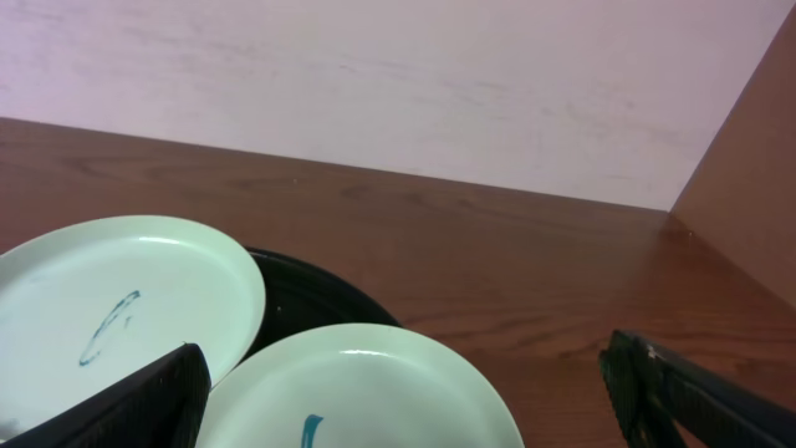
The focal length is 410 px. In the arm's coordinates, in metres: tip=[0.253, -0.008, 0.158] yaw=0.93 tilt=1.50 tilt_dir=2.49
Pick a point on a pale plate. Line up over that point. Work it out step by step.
Pale plate: pixel (355, 385)
Spot straight below the gripper: below the image
Gap right in the image ≈ -0.002 m
Gap up in the image ≈ 0.113 m
Image right, in the arm's axes = (cos(yaw), sin(yaw)) = (cos(0.93), sin(0.93)) = (0.598, 0.802)
Image up, in the arm's axes = (-sin(yaw), cos(yaw)) = (-0.802, 0.598)
Move = gap right · image right + gap up · image up = -0.002 · (0.598, 0.802) + 0.113 · (-0.802, 0.598) = (-0.092, 0.066) m
Goal = tip + move = (0.253, -0.008) + (-0.092, 0.066) = (0.161, 0.058) m
Distance to move = √((-0.092)² + 0.066²) = 0.113 m
Lined up to begin with (within 0.02 m)? 0.113 ≥ 0.02, so no
